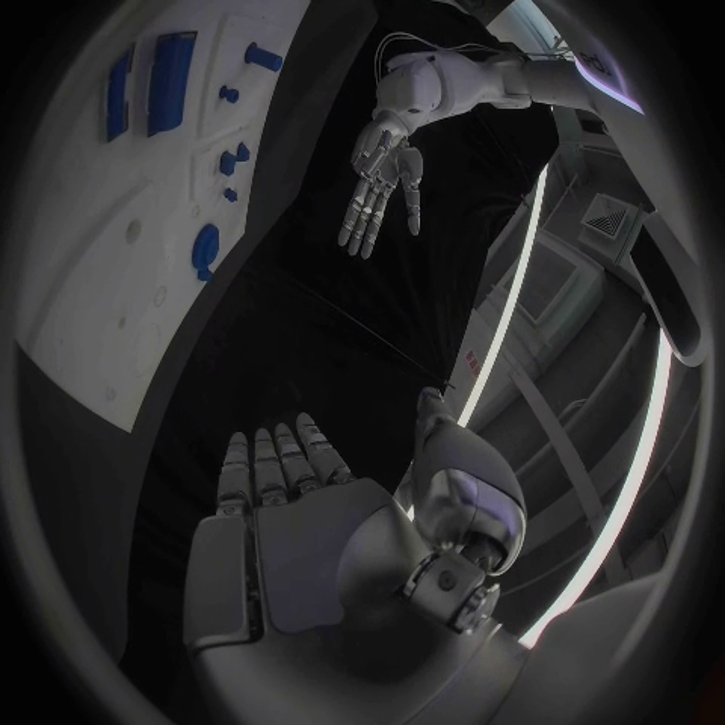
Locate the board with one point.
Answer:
[107,240]

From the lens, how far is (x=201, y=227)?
0.533 ft

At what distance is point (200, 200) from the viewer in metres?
0.139
